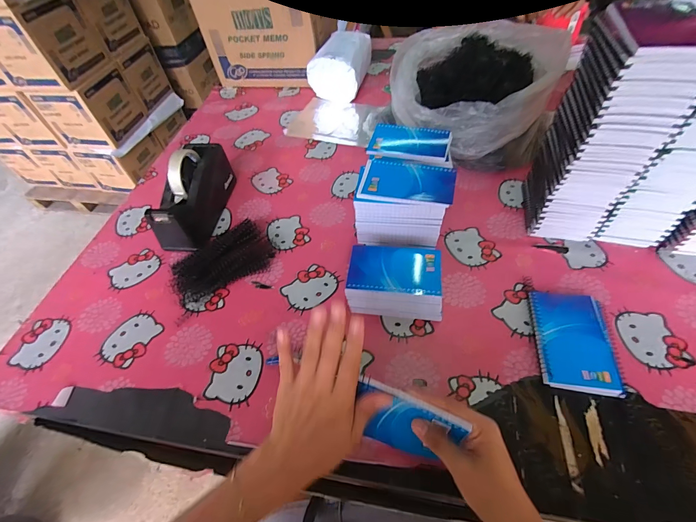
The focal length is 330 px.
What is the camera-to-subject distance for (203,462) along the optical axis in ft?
1.303

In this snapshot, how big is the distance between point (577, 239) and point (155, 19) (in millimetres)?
2540

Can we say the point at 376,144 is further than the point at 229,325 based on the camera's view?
Yes

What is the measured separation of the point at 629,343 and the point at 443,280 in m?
0.250

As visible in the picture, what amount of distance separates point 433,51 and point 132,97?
184.5 centimetres

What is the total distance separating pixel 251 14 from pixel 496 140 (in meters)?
0.697

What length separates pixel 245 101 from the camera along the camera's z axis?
0.943 metres

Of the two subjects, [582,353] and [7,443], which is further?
[7,443]

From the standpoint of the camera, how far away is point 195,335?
490 mm

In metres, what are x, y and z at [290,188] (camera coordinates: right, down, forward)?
(-0.119, -0.150, 0.681)

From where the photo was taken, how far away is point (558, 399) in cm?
40.0

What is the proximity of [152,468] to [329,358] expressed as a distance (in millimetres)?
1293

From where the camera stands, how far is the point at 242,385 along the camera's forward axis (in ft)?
1.432

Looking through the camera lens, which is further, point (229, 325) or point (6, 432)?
point (6, 432)

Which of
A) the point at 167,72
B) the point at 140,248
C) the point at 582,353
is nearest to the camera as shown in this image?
the point at 582,353

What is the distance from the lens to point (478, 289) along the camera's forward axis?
1.640ft

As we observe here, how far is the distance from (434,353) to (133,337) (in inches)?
17.39

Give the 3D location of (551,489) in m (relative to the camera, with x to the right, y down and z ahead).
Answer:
(0.216, 0.243, 0.349)

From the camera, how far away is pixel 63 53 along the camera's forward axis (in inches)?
58.76

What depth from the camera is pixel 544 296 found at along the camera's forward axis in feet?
1.533

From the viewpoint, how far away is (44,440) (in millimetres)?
1279

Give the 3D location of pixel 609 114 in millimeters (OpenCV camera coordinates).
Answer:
(300, -168, 377)

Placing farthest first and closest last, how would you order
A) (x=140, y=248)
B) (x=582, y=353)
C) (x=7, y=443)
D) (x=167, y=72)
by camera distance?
(x=167, y=72), (x=7, y=443), (x=140, y=248), (x=582, y=353)
